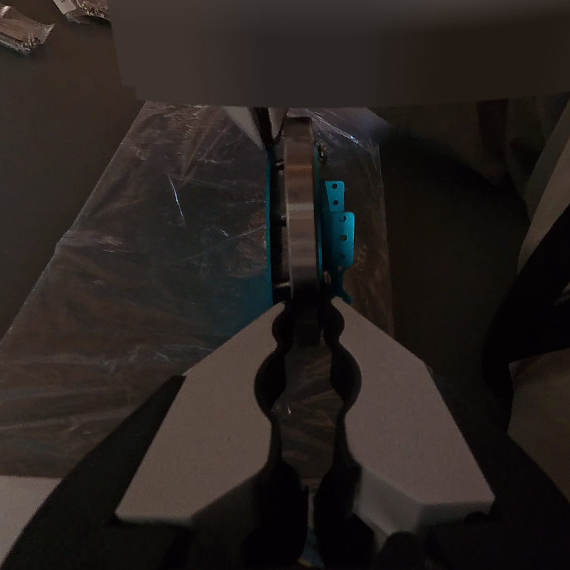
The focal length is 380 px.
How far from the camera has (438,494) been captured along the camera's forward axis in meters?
0.060

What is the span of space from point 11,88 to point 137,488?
0.254m

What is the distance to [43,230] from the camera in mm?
189

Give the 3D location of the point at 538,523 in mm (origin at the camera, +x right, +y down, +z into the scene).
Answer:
(42, 40, 54)

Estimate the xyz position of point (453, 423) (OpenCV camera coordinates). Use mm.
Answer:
(37, 30, 75)

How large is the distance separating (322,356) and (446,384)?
106mm

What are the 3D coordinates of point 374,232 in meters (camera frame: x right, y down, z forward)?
(0.065, -0.035, 0.269)

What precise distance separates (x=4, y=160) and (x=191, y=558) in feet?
0.714

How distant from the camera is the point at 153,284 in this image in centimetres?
18.9

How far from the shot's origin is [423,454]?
2.69 inches

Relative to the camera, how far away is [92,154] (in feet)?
0.749

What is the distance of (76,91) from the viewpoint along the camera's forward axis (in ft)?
0.837

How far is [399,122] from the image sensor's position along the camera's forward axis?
1.149 feet

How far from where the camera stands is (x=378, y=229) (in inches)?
10.76

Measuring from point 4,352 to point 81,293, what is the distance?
0.122 feet

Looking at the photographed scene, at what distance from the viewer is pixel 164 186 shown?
23.1 cm
